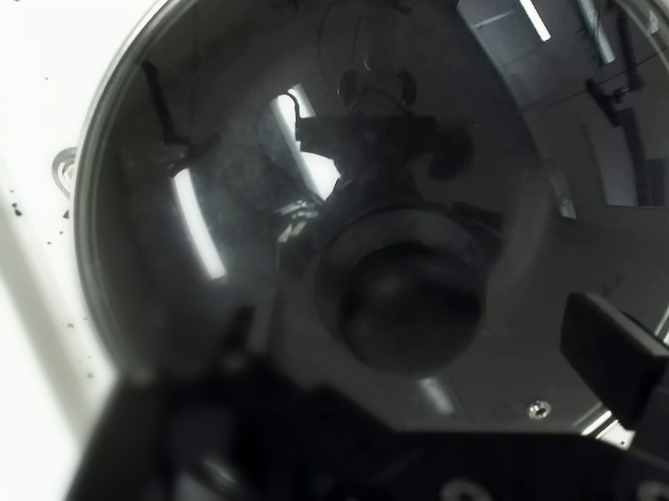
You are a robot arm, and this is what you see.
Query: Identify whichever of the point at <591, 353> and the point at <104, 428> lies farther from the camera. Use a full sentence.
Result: Comparing the point at <104, 428> and the point at <591, 353>, the more distant object is the point at <591, 353>.
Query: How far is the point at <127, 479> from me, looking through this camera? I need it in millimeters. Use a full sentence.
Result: From the viewpoint of this photo, the point at <127, 479> is 81 mm away.
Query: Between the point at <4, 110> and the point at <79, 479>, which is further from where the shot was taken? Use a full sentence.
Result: Comparing the point at <4, 110> and the point at <79, 479>, the more distant object is the point at <4, 110>.
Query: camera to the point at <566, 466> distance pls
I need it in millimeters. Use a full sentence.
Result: The point at <566, 466> appears at a camera distance of 88 mm.
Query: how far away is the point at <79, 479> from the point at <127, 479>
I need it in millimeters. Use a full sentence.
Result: The distance of the point at <127, 479> from the point at <79, 479> is about 8 mm.
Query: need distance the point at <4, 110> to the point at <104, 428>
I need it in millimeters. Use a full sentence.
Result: The distance separating the point at <4, 110> and the point at <104, 428> is roughly 270 mm.
